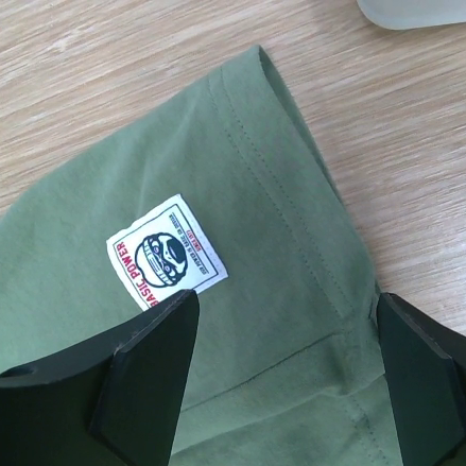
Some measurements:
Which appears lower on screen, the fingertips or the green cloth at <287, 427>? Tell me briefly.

The green cloth at <287, 427> is lower in the picture.

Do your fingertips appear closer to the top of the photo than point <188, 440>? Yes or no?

Yes.

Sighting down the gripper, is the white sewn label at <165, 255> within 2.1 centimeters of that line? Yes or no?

no

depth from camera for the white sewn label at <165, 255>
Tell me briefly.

17.0 centimeters, roughly.

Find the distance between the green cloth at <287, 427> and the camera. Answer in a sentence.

The green cloth at <287, 427> sits about 17.7 centimeters away.

